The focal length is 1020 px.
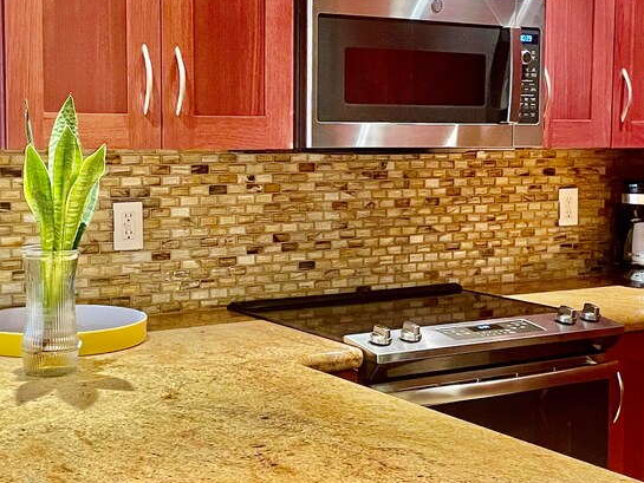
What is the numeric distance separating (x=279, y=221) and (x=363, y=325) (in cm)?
43

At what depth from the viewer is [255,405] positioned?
173cm

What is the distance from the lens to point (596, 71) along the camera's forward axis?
2822mm

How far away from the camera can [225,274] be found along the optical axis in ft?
8.71

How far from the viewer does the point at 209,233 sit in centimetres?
262

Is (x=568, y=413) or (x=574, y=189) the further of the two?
(x=574, y=189)

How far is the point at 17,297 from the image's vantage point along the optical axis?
7.80 ft

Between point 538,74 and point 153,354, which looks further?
point 538,74

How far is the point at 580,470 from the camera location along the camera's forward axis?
54.9 inches

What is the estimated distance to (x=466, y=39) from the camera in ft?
8.36

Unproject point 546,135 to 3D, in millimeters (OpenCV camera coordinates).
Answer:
(606, -287, 2746)

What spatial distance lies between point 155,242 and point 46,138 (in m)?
0.56

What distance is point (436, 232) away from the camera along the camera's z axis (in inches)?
118

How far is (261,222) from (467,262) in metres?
0.71

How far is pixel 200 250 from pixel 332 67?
23.7 inches

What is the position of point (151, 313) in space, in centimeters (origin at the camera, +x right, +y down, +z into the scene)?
(-43, 18, 256)

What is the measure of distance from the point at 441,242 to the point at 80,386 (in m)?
1.43

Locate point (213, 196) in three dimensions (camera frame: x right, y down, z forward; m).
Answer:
(-0.28, -0.12, 2.61)

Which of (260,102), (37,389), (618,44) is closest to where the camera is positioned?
(37,389)

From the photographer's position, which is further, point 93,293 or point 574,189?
point 574,189

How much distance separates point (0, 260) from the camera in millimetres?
2350

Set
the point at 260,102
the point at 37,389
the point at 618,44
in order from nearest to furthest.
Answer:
the point at 37,389
the point at 260,102
the point at 618,44

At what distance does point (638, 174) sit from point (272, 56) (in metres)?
1.61
